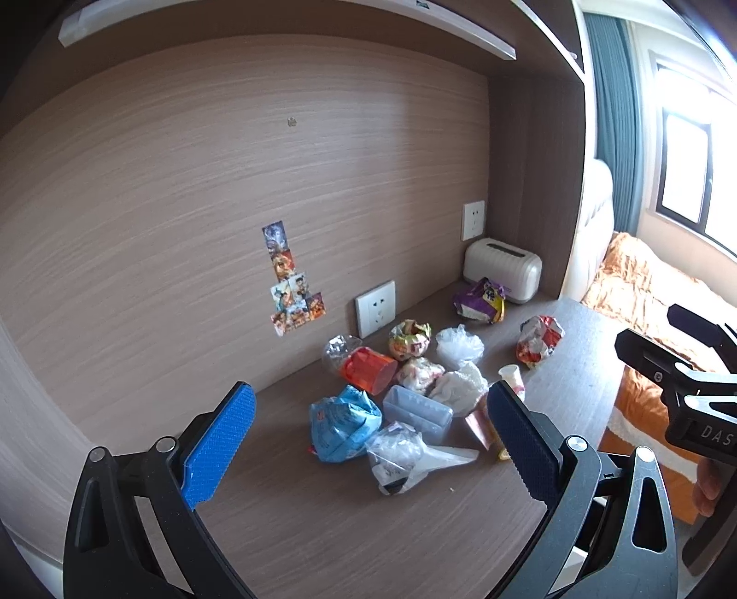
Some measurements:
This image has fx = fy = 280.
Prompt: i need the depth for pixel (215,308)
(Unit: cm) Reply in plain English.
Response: Pixel (215,308) sits about 32.2 cm away.

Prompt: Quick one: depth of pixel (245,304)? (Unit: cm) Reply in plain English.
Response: Looks like 34.9 cm.

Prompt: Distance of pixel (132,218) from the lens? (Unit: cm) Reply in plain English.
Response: Its depth is about 21.0 cm.

